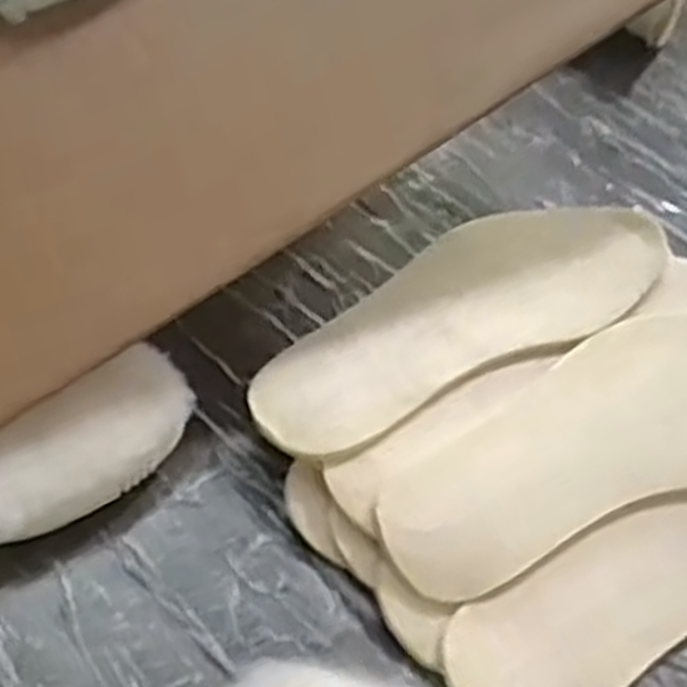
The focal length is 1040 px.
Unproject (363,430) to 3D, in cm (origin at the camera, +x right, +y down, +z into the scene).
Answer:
(0.7, 3.8, 47.6)

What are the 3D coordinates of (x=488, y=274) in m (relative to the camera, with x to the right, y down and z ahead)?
(0.073, -0.037, 0.556)

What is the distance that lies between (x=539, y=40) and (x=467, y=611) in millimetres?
259

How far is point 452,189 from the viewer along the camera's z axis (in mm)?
637

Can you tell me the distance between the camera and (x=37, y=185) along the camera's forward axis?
1.530ft

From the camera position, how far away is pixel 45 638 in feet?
1.398

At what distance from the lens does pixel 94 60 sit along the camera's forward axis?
47.7cm

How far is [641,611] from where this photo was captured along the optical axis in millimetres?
476

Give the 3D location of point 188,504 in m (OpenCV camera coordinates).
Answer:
(-0.072, 0.073, 0.476)

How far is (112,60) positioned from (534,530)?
287 mm

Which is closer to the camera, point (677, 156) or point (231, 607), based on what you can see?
point (231, 607)

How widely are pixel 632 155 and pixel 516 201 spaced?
3.58 inches

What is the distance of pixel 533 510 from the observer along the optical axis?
48.1 centimetres

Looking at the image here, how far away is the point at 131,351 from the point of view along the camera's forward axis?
47.1 cm

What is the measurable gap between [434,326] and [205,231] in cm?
12.9

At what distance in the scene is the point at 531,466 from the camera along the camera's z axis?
496mm

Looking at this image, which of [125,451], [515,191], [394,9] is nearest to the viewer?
[125,451]

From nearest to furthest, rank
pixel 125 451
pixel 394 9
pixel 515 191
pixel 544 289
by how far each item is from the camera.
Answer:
pixel 125 451 < pixel 394 9 < pixel 544 289 < pixel 515 191

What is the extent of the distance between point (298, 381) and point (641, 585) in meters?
0.170

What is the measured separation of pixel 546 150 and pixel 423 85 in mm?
208

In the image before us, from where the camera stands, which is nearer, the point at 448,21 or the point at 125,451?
the point at 125,451

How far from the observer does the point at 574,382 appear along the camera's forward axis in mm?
529
